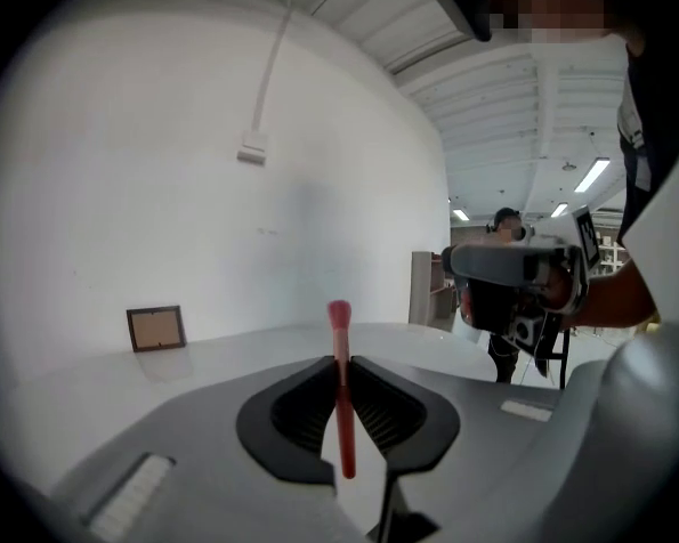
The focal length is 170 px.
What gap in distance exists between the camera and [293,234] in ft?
1.910

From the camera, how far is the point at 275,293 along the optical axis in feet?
1.810

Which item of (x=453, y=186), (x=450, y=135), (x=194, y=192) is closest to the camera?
(x=194, y=192)

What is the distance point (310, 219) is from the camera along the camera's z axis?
62.1 cm

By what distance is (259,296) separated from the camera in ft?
1.702

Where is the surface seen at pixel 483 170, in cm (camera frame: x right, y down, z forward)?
(261.1, -186.1, 231.9)

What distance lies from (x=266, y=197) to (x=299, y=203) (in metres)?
0.121

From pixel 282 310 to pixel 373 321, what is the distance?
1.686 ft

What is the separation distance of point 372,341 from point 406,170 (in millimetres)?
1162

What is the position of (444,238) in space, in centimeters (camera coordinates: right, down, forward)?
(110.2, -34.6, 162.8)

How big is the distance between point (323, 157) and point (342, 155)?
0.120m

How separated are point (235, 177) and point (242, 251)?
231 millimetres

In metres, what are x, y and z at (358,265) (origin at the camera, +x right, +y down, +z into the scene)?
(0.090, -0.029, 0.793)

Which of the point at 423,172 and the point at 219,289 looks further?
the point at 423,172

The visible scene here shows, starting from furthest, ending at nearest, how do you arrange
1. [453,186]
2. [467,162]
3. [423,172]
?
1. [453,186]
2. [467,162]
3. [423,172]

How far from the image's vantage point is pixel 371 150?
0.820 m

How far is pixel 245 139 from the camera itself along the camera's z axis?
40.9 centimetres

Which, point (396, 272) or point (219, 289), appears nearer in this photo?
point (219, 289)

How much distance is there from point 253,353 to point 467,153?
3398 millimetres

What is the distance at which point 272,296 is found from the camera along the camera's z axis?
21.40 inches

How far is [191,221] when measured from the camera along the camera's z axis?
381mm

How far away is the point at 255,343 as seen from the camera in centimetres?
43.3

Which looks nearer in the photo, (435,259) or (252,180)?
(252,180)
